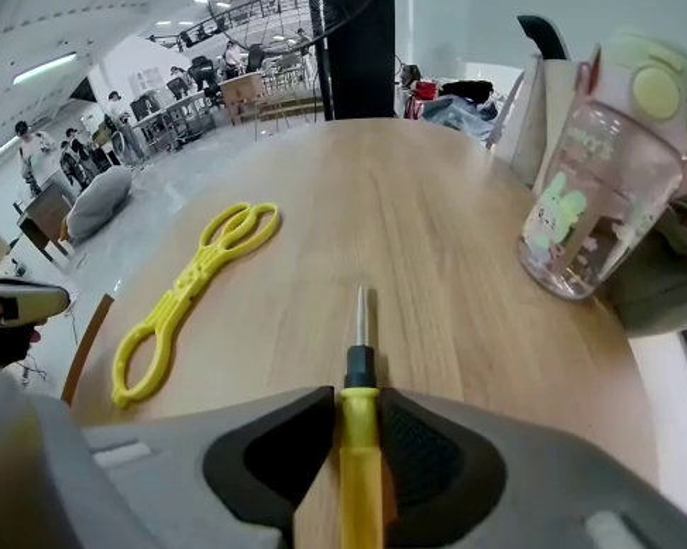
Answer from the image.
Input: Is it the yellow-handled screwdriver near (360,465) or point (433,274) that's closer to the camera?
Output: yellow-handled screwdriver near (360,465)
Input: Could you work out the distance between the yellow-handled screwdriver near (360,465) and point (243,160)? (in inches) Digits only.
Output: 18.5
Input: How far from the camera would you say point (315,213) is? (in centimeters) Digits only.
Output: 21.4
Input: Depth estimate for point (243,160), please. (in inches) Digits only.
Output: 14.5
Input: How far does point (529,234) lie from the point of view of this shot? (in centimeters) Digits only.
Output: 13.0
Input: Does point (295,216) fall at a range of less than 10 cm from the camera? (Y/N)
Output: N
